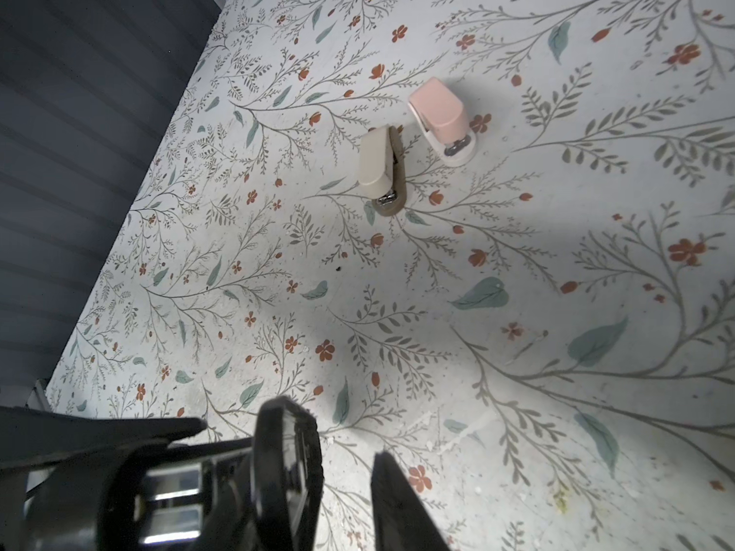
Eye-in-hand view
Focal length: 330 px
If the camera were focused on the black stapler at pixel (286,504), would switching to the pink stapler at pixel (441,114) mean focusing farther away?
Yes

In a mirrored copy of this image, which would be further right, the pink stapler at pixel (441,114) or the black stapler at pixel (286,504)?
The black stapler

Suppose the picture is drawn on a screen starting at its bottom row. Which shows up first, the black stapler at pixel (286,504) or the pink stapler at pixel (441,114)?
The black stapler

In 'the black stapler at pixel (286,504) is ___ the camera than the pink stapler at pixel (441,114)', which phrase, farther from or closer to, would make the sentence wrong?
Farther from

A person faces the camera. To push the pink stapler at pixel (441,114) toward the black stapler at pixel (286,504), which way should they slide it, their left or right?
Right

